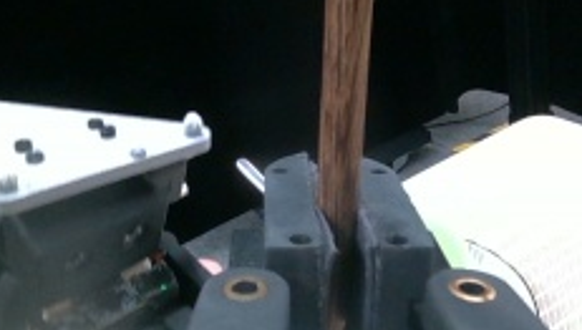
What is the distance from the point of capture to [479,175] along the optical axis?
0.532 metres

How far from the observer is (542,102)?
1595 mm

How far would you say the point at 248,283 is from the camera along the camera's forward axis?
73mm

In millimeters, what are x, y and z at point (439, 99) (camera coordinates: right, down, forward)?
(464, -205, 1725)

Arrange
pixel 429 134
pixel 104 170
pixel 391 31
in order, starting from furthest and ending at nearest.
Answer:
pixel 429 134 > pixel 391 31 > pixel 104 170

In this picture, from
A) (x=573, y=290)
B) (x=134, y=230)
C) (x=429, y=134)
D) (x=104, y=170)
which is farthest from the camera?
(x=429, y=134)

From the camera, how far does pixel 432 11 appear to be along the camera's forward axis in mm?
1574

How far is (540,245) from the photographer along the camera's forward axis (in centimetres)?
43.0

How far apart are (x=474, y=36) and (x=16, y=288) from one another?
5.614 ft

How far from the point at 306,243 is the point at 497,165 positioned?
499 mm

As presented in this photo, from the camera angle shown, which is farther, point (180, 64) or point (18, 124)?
point (180, 64)

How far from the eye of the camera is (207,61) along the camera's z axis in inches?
49.43

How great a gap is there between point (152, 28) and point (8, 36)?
0.282 m

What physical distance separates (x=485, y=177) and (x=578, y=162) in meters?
0.083

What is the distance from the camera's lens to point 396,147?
66.99 inches

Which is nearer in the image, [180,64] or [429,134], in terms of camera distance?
[180,64]

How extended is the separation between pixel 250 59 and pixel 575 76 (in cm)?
86.3

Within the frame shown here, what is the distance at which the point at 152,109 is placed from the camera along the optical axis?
48.45 inches

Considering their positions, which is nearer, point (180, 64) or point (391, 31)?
point (180, 64)

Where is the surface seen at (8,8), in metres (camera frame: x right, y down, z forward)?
(-0.527, -0.292, 1.004)

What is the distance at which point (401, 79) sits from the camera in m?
1.611

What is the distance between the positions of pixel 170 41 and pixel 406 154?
851mm

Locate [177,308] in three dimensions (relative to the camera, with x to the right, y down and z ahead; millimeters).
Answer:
(-38, 48, 180)
